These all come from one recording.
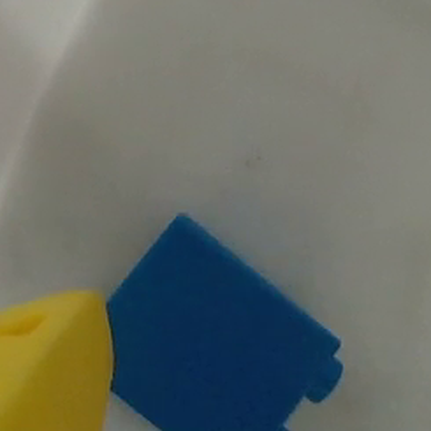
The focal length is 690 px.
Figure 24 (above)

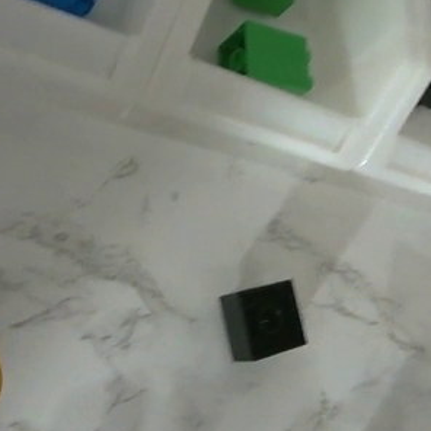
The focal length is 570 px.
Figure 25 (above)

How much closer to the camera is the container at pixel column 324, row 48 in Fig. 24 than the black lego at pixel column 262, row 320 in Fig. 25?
3.8in
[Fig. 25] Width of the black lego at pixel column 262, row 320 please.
1.4in
